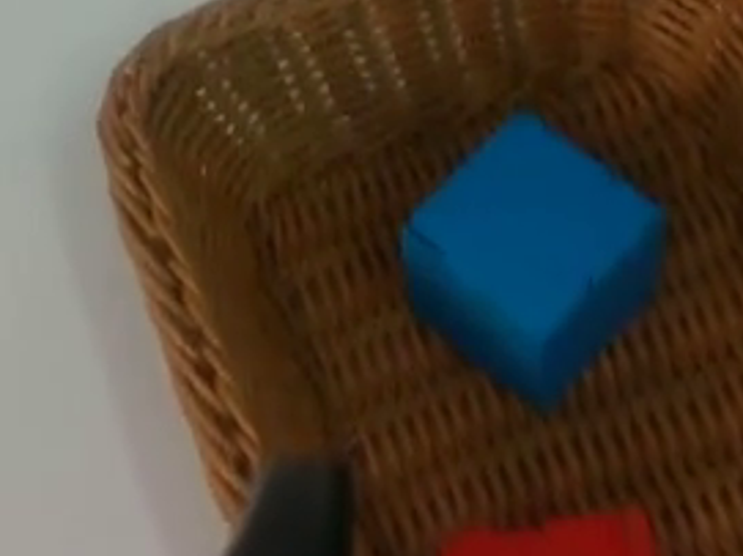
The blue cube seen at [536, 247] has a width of 6.6 cm.
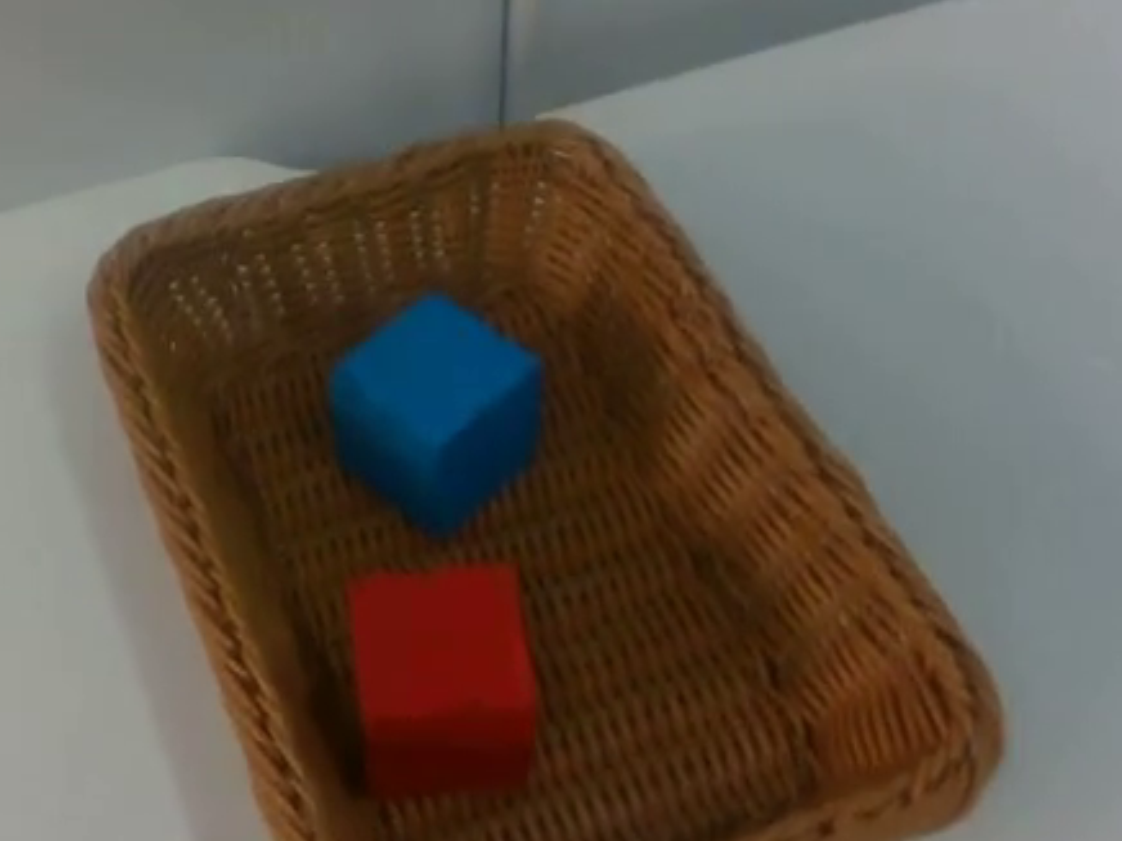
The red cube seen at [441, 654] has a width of 4.8 cm.
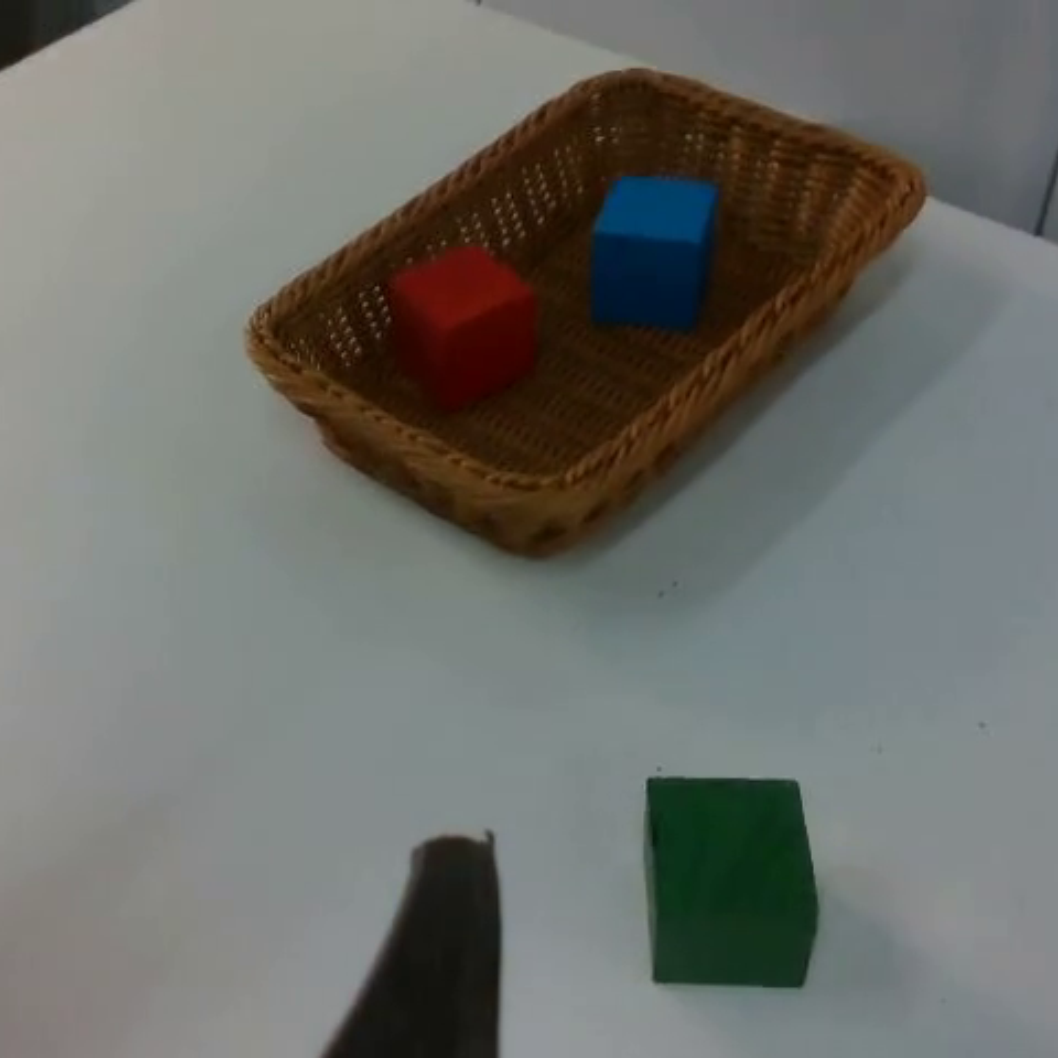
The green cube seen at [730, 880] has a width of 5.0 cm.
